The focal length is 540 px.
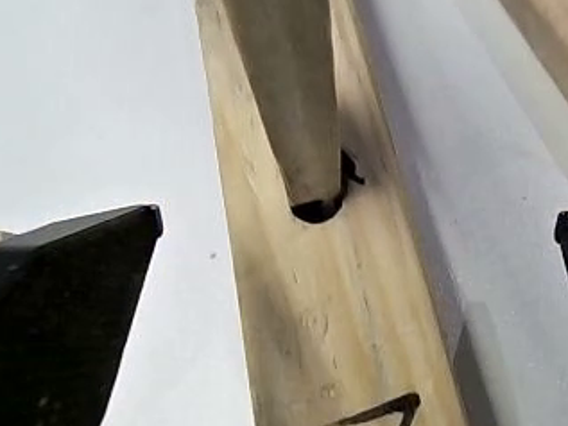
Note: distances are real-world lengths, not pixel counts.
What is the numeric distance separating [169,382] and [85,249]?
0.057 metres

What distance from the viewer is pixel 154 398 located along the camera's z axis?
0.128m

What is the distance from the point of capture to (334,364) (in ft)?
0.333

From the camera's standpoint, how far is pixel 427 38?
0.435 feet

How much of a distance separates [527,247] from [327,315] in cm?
4.8

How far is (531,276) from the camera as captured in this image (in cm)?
11.3

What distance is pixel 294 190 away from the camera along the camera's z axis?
0.336 ft

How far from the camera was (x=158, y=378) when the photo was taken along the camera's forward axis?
0.129m

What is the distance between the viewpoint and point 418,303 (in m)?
0.100

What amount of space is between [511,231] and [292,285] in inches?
1.99

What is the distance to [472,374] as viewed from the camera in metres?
0.112

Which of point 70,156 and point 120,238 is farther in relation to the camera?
point 70,156

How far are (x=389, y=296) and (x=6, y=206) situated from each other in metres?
0.101

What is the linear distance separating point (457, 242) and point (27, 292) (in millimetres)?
84

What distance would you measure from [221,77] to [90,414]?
0.231 feet

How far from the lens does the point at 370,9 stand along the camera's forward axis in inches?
5.44

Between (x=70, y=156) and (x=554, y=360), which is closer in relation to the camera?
(x=554, y=360)

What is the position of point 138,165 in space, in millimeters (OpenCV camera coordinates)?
(-35, -12, 143)

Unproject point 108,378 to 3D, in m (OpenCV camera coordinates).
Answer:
(-0.025, 0.024, 0.086)

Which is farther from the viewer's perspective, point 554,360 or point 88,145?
point 88,145

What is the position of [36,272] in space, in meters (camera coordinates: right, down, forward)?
(-0.029, 0.007, 0.070)
